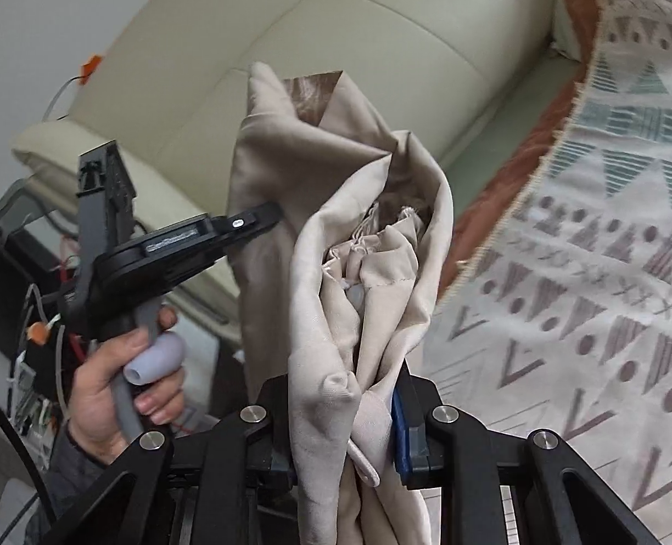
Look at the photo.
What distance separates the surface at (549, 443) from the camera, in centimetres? approximately 6.4 centimetres
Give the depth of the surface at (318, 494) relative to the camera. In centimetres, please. approximately 7.8 centimetres
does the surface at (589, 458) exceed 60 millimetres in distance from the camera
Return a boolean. true
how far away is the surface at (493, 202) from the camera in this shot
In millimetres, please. approximately 368 millimetres
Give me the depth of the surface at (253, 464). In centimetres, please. approximately 7.2 centimetres
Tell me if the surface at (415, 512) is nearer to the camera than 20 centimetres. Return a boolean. true
